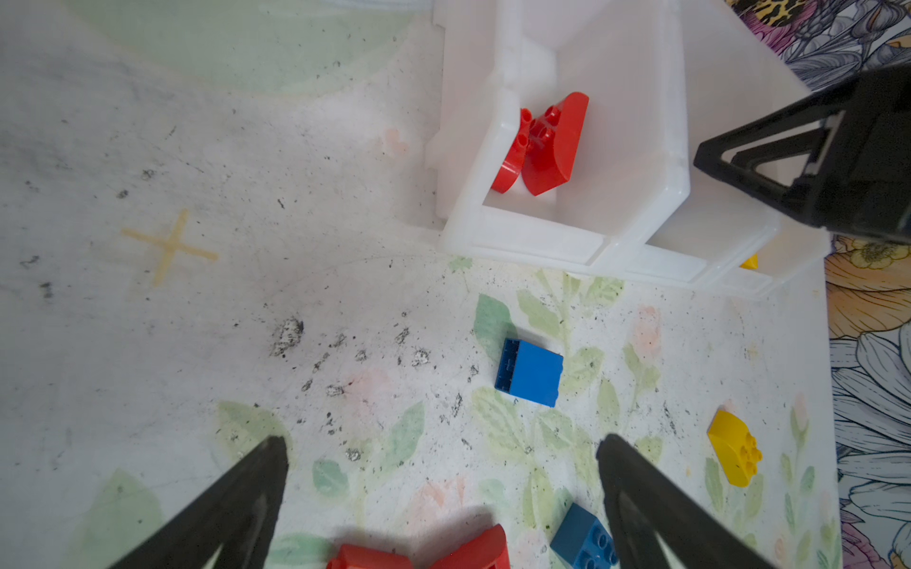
Along the tool axis, the blue brick at (x=529, y=372) sits beyond the tool tip by 9 centimetres.
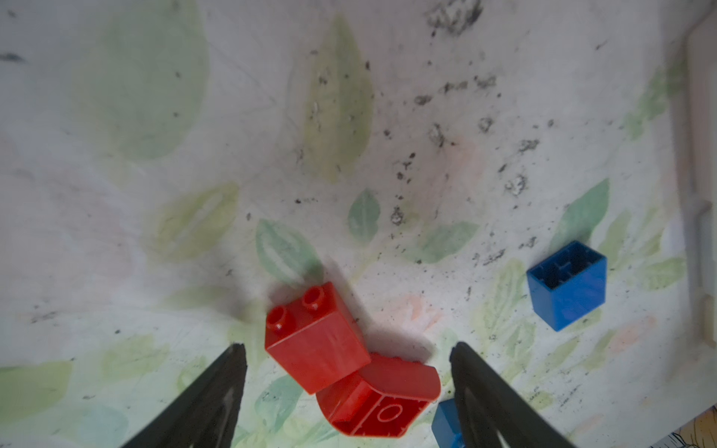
Along the tool axis, the larger blue brick at (x=568, y=279) sits beyond the tool tip by 4 centimetres.
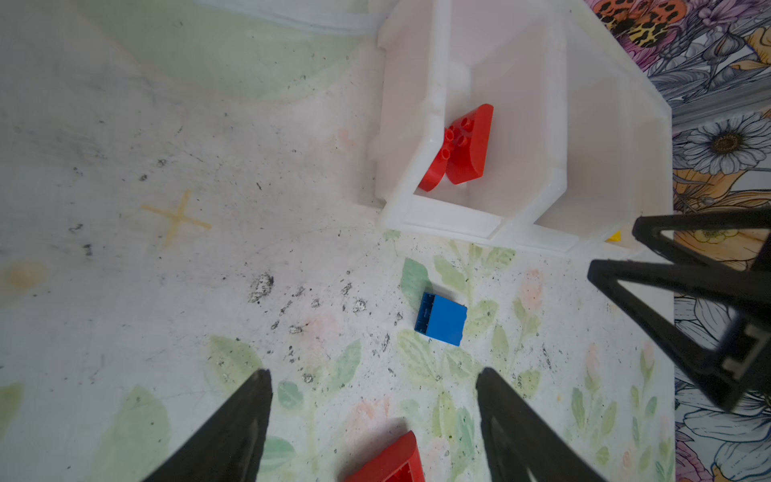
Along the tool axis, the red lego at (x=397, y=466) sits beyond the tool tip by 3 centimetres.
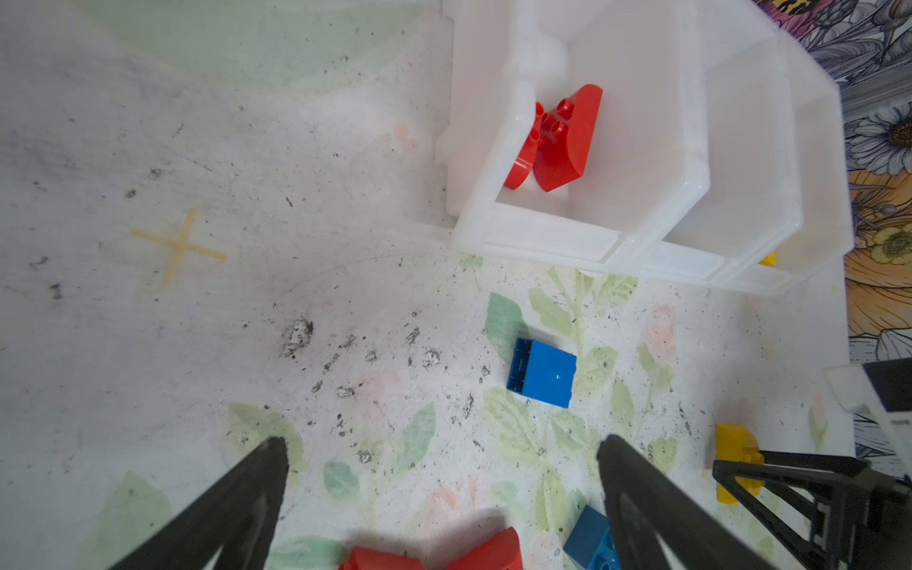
Along the tool axis, the blue brick at (x=543, y=369) sits beyond the tool tip by 8 centimetres.
